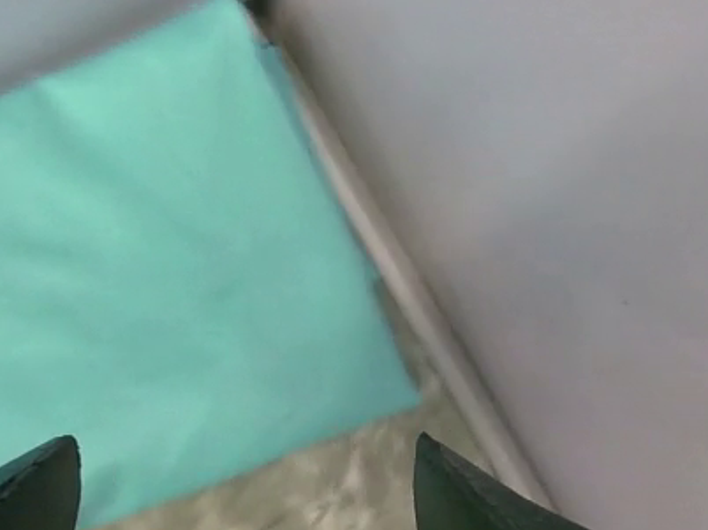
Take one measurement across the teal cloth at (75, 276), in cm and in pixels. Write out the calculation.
Physical span ≈ 19.2 cm
Endpoints: (5, 96), (164, 501)
Apparent span = √((164 - 5)² + (501 - 96)²) = 435 px
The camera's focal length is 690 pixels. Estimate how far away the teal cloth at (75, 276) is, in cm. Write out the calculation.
Distance = focal length · physical span / apparent span = 690 · 19.2 / 435 = 30.5 cm
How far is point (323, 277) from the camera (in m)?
0.30
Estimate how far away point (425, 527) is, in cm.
13.7
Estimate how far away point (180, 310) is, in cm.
28.8
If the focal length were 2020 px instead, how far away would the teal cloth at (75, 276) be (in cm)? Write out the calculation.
Distance = focal length · physical span / apparent span = 2020 · 19.2 / 435 = 89.2 cm
